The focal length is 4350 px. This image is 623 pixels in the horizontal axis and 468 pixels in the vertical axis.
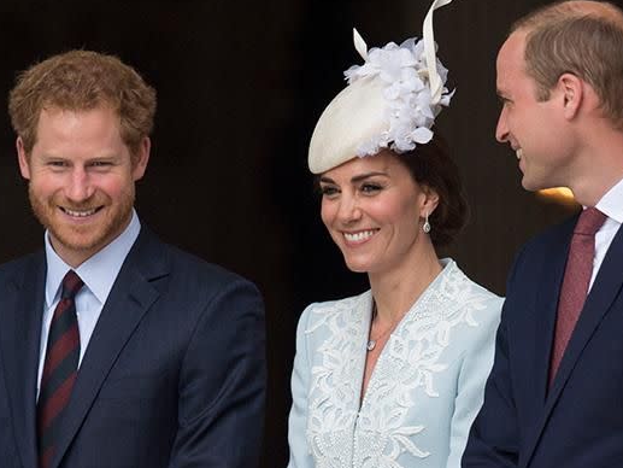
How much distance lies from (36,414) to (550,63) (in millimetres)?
1719

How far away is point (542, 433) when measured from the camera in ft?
27.8

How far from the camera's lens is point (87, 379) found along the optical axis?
9.59 m

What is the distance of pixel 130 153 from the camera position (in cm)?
979

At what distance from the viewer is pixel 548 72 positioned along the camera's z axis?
855 cm

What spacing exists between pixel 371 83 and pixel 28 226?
16.7ft

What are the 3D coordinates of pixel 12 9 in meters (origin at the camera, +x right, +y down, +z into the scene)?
(-1.02, -0.77, 14.87)

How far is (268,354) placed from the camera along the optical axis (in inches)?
606

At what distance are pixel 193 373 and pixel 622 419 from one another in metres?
1.50

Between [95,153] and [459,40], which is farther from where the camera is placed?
[459,40]

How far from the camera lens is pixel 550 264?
8.84 m

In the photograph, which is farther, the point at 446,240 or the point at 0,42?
the point at 0,42

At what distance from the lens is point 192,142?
49.4 ft

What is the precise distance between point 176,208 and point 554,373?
6610mm

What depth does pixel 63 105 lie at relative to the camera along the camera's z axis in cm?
969

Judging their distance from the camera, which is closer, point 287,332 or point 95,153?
point 95,153

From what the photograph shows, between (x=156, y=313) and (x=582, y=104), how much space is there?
1.61m

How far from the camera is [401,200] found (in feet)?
32.4

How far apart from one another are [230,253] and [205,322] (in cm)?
560

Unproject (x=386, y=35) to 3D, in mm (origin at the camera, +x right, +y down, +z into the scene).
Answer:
(253, -671, 14719)

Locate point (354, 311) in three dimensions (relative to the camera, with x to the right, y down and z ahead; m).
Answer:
(0.10, 0.18, 10.21)
